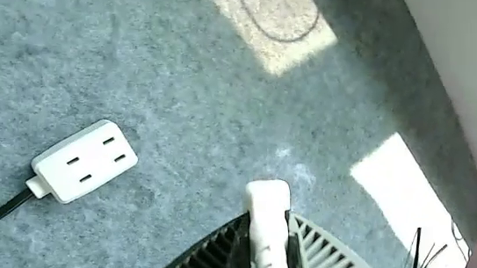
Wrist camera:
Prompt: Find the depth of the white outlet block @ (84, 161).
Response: 22.3 centimetres

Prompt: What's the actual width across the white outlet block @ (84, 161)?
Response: 3.2 centimetres

